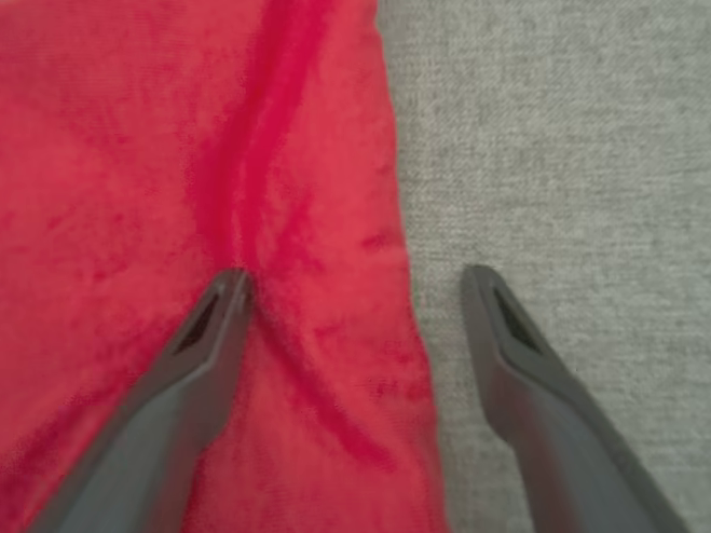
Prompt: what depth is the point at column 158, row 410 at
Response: 2.9 inches, roughly.

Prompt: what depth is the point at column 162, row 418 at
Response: 2.9 inches, roughly.

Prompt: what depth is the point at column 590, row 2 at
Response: 4.4 inches, roughly.

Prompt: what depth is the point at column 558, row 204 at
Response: 4.0 inches, roughly.

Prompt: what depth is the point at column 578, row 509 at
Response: 2.5 inches, roughly.

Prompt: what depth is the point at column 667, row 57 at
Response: 4.2 inches, roughly.

